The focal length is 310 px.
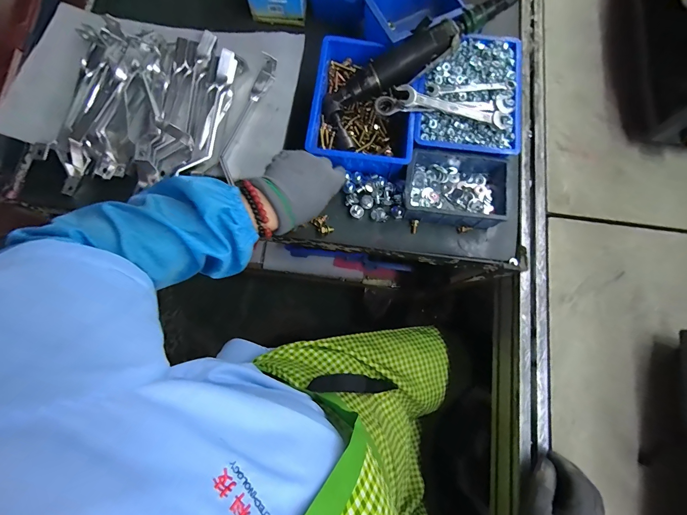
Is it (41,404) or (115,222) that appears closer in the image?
(41,404)

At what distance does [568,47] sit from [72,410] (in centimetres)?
81.9

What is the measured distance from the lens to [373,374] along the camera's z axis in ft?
1.726

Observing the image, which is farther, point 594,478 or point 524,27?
point 524,27

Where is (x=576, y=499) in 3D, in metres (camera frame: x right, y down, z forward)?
(0.259, 0.270, 0.349)

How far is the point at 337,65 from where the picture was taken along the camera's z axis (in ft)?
1.614

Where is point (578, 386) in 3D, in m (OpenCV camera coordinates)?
(0.325, 0.179, 0.434)

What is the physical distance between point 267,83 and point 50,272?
42.1 centimetres

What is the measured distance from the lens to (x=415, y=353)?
0.575 metres

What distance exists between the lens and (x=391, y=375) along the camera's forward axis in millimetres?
524

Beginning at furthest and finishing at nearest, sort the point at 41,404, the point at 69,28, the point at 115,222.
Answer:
the point at 69,28
the point at 115,222
the point at 41,404

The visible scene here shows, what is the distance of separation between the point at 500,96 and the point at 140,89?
551 mm

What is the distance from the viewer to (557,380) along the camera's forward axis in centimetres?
43.8

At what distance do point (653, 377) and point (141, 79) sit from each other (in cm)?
87.1

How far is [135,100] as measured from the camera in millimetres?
494

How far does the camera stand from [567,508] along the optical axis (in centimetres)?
34.8

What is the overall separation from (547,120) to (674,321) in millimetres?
356

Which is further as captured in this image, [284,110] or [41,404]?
[284,110]

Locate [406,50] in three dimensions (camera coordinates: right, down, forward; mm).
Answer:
(87, -285, 431)

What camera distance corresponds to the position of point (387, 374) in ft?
1.714

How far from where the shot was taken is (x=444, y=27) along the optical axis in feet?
1.365

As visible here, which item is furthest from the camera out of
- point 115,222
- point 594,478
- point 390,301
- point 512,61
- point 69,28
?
point 390,301
